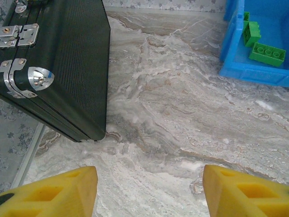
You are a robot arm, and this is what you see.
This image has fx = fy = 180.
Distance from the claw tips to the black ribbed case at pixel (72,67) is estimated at 0.169 m.
